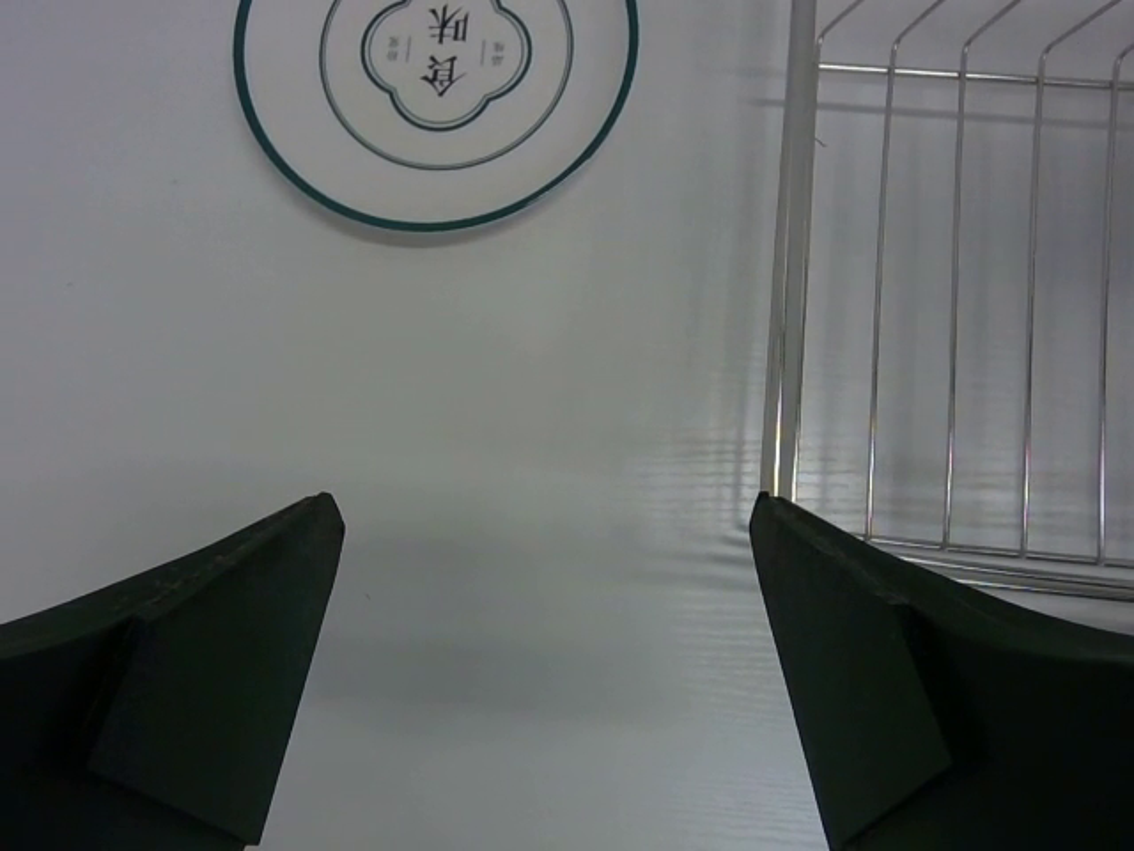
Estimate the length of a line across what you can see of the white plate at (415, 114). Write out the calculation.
Real size ≈ 17.0 cm
Edge pixels: (245, 115), (617, 115)
Apparent size = 617 − 245 = 372 px
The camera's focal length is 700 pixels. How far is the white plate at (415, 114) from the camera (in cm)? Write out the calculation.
Distance from the camera = focal length × real size ÷ apparent size = 700 × 17.0 ÷ 372 = 32.0 cm
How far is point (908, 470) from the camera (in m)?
0.289
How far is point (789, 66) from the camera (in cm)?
31.4
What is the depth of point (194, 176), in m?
0.319
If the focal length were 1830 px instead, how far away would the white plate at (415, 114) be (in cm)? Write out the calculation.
Distance from the camera = focal length × real size ÷ apparent size = 1830 × 17.0 ÷ 372 = 83.6 cm
